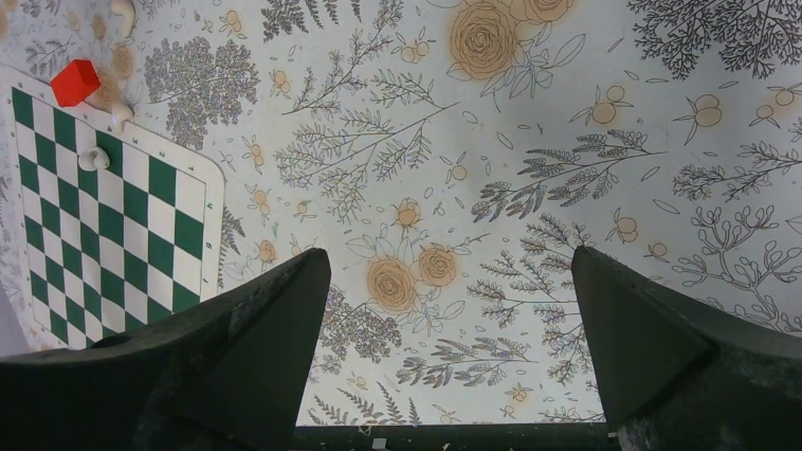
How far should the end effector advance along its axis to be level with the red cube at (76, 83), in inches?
Roughly 10.3 inches ahead of the tips.

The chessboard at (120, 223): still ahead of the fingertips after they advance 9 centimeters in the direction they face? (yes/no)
Yes.

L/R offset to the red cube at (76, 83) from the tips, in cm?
Roughly 33.8 centimeters left for the red cube at (76, 83).

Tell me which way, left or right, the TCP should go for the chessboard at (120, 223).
That's left.

